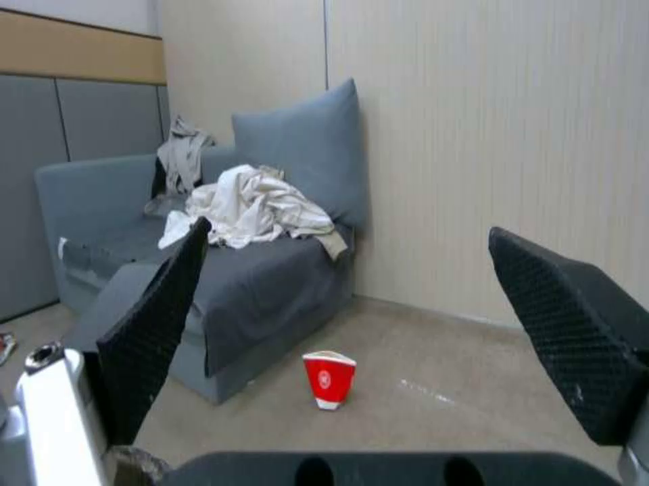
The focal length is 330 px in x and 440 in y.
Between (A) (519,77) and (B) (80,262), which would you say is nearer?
(A) (519,77)

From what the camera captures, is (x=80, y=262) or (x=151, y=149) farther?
(x=151, y=149)

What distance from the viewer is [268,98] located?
1615 millimetres

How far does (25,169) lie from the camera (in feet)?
5.24

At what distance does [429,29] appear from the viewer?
3.771 feet

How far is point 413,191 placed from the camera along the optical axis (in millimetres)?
1272

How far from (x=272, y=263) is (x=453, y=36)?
2.740 feet

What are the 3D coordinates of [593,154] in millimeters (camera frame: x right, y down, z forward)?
(782, -200, 948)

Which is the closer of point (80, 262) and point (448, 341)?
point (448, 341)

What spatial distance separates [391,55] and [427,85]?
16.9 centimetres

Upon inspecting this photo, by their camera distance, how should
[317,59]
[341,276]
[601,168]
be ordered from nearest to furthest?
1. [601,168]
2. [341,276]
3. [317,59]

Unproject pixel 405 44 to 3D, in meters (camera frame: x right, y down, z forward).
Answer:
(0.296, -0.553, 1.204)

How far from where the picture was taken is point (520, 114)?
3.397 ft

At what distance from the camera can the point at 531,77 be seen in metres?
1.00

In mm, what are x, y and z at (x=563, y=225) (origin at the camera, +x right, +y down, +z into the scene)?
(744, -48, 1017)

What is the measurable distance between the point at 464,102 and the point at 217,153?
45.55 inches

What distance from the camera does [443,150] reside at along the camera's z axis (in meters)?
1.19

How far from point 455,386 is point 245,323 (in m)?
0.60

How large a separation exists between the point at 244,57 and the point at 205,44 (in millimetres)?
314

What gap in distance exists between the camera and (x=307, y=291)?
1.14 m

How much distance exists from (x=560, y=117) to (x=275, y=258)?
0.92 m

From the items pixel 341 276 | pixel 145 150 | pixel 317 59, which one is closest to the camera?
pixel 341 276

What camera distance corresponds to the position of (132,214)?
5.978ft
